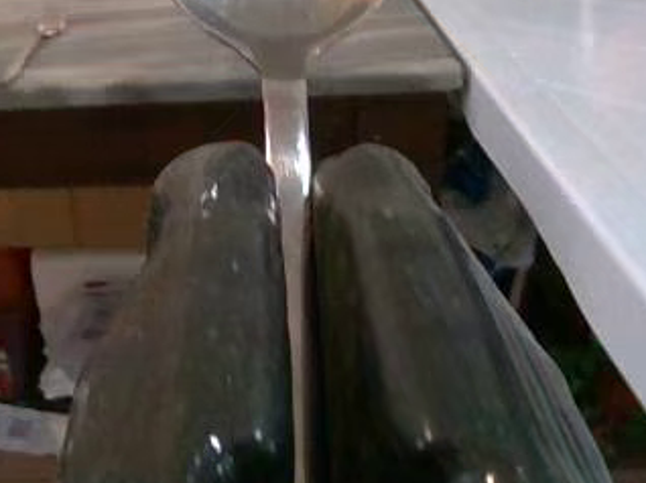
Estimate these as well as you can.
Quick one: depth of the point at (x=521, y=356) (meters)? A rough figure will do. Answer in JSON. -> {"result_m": 0.07}
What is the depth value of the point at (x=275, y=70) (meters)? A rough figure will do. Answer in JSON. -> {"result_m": 0.12}
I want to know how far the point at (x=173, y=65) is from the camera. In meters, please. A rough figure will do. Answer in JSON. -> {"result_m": 0.59}
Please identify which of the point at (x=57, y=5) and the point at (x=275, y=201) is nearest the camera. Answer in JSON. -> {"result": "point at (x=275, y=201)"}
